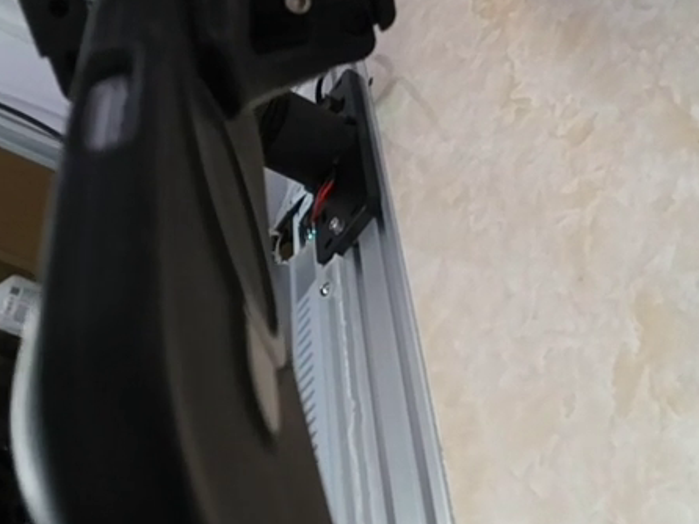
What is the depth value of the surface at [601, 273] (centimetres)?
32.9 cm.
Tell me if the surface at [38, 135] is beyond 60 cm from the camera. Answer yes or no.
Yes.
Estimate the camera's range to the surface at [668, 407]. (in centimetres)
27.2 cm.
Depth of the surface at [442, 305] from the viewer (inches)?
17.0 in.
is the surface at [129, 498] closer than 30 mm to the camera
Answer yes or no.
No.
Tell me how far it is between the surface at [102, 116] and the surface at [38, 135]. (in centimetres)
79.2 cm.
